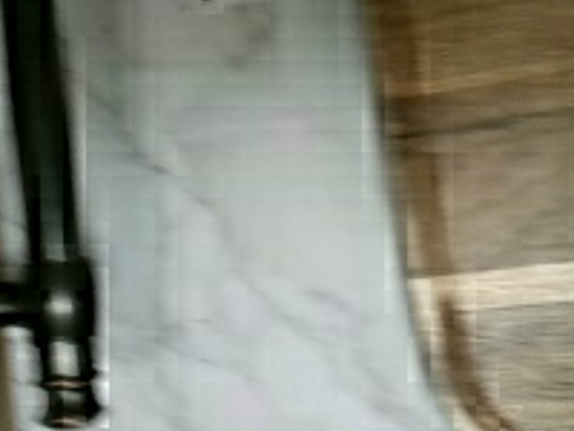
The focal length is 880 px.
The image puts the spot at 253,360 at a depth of 0.376 m.
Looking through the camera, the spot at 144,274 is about 0.380 m away.
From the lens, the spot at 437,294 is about 0.357 m away.
